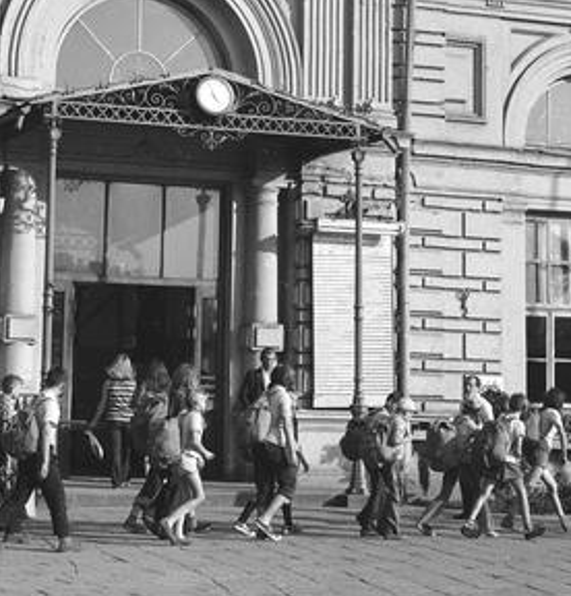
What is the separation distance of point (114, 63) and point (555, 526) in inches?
360

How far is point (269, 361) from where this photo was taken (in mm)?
23639

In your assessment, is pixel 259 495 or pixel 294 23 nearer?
pixel 259 495

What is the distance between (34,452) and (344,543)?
3.47 metres

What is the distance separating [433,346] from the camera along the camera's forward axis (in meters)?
26.3

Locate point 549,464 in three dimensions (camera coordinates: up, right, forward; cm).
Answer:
(-207, 328, 2195)

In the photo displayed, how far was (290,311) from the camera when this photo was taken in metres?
25.2

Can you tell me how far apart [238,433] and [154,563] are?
29.1 ft

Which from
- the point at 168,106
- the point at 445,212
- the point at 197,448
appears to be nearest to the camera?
the point at 197,448

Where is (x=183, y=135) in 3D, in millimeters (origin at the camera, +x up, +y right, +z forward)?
(2268, -1431, 24135)

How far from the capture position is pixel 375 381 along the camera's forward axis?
25504 mm

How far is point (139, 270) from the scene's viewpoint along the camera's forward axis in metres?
24.9

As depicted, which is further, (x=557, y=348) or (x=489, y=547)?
(x=557, y=348)

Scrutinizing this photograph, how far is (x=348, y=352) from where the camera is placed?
25275 mm

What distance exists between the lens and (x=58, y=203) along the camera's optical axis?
24410mm

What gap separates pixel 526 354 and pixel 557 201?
8.09 ft

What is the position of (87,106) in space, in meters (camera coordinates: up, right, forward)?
(2.43, -2.51, 21.89)

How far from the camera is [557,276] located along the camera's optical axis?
27679mm

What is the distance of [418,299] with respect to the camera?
2622cm

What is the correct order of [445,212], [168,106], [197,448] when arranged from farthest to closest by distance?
[445,212], [168,106], [197,448]

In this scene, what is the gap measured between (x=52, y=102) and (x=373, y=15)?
20.5 feet

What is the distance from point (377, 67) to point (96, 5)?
14.1 feet

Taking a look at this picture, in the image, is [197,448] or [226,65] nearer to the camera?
[197,448]
